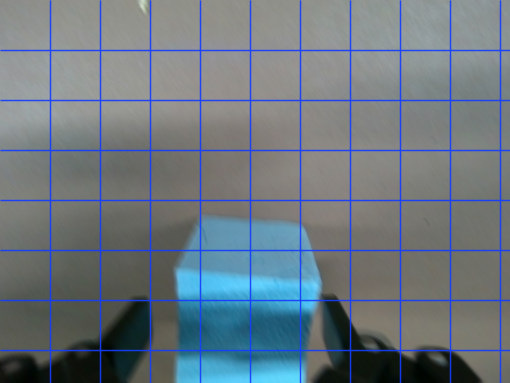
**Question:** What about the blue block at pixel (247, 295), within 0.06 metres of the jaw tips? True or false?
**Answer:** True

